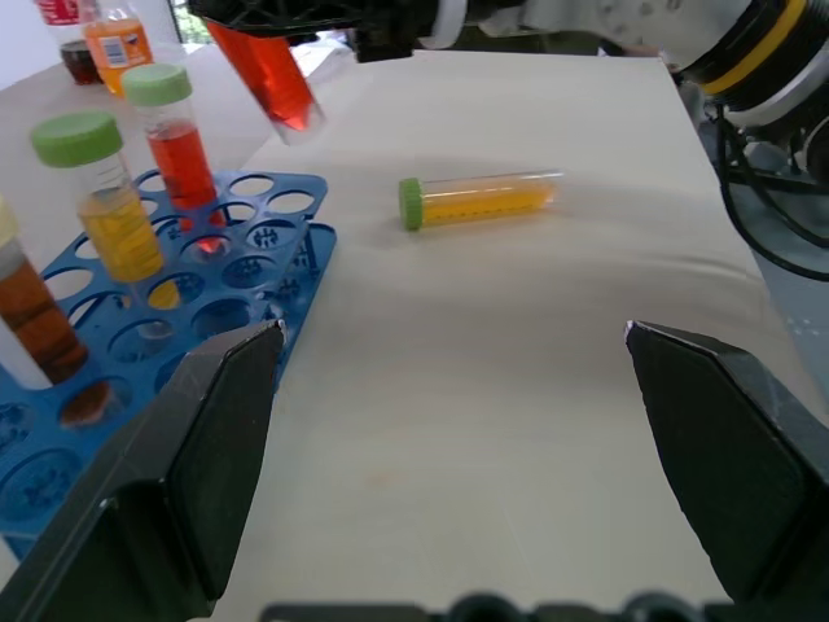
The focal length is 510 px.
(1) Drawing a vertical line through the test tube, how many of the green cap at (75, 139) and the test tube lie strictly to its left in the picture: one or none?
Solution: one
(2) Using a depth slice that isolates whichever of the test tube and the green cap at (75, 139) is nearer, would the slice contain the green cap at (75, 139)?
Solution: yes
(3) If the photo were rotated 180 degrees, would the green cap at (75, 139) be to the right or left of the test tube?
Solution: right
